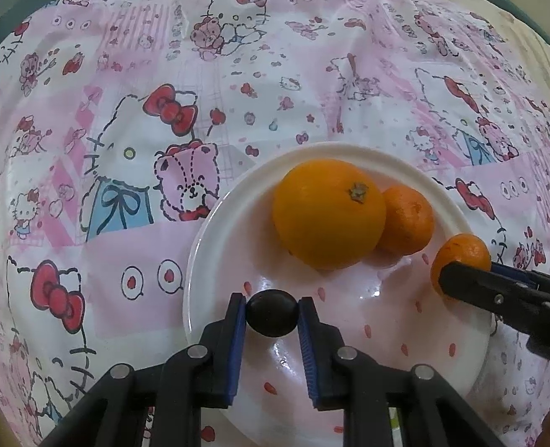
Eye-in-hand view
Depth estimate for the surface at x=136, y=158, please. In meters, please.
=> About 0.154 m from the camera.
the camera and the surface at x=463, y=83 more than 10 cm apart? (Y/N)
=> Y
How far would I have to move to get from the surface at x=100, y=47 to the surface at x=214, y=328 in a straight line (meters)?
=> Approximately 0.305 m.
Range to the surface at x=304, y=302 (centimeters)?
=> The depth is 11.1 cm.
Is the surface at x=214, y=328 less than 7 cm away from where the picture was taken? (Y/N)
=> N
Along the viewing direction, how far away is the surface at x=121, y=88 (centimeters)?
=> Its depth is about 18.8 cm.
